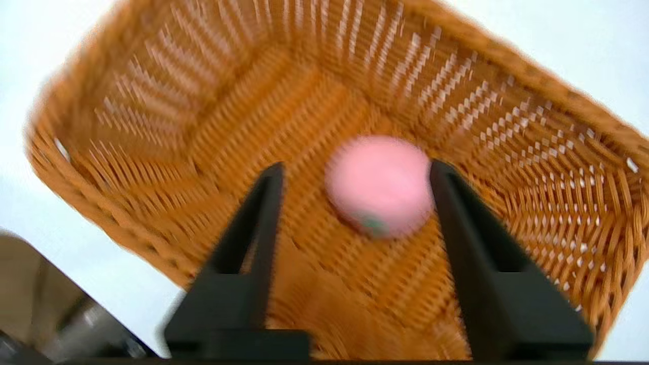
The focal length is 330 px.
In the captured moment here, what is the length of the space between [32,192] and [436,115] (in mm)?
310

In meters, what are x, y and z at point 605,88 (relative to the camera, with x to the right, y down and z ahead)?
(0.237, -0.081, 0.275)

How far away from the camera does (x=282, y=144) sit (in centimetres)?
25.7

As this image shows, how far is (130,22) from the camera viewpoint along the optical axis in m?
0.18

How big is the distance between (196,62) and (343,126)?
11.7 cm

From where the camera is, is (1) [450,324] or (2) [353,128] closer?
(1) [450,324]

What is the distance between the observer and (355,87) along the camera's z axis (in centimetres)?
26.3

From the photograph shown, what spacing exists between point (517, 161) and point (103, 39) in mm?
270

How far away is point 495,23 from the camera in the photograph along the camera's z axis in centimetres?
28.6

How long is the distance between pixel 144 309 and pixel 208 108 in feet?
0.51

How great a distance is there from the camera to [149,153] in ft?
0.75

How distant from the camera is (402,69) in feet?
0.76

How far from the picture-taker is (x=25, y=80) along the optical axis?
0.27 metres

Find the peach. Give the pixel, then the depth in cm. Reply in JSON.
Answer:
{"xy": [380, 185], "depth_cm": 20.9}

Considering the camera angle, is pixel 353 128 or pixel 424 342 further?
pixel 353 128

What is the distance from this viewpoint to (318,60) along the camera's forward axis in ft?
0.87

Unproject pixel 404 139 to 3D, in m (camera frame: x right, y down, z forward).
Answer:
(0.064, -0.036, 0.261)

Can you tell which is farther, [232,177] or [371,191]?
[232,177]
